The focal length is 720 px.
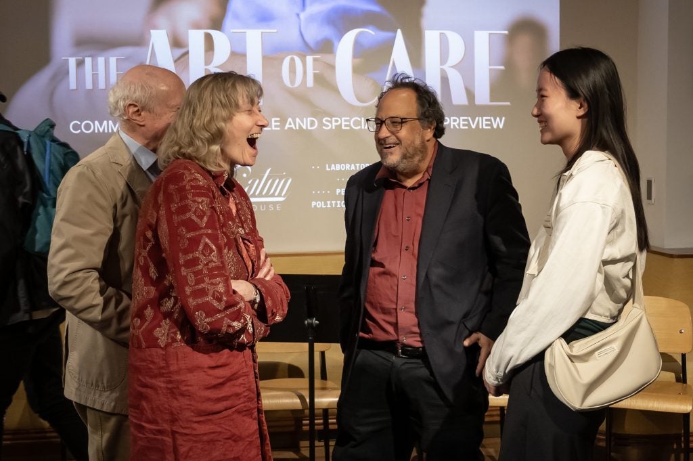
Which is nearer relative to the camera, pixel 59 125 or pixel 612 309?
pixel 612 309

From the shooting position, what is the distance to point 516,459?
74.5 inches

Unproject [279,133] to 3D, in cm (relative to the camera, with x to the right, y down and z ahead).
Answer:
(-39, -57, 421)

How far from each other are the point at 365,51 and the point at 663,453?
2899mm

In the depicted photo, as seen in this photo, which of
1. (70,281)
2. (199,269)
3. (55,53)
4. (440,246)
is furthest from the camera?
(55,53)

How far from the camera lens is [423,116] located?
260cm

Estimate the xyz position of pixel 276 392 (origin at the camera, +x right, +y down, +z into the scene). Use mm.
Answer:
(-354, 821, 3635)

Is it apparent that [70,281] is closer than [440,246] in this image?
Yes

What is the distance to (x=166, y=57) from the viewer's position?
4098 millimetres

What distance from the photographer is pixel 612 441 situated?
166 inches

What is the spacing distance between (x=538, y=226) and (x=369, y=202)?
2.01 metres

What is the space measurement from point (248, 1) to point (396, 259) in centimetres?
227

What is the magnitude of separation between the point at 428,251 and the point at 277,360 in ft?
7.25

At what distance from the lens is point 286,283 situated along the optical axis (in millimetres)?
3182

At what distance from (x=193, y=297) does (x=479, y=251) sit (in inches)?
44.2

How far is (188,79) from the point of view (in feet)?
13.5

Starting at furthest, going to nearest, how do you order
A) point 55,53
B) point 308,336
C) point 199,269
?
1. point 55,53
2. point 308,336
3. point 199,269

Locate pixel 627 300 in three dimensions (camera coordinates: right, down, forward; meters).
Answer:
(0.77, 0.19, 1.96)

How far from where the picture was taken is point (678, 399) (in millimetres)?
3590

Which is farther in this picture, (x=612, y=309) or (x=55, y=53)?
(x=55, y=53)

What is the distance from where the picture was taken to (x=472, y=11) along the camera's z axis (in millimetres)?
4207

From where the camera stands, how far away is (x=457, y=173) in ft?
8.30

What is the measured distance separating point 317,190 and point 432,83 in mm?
915
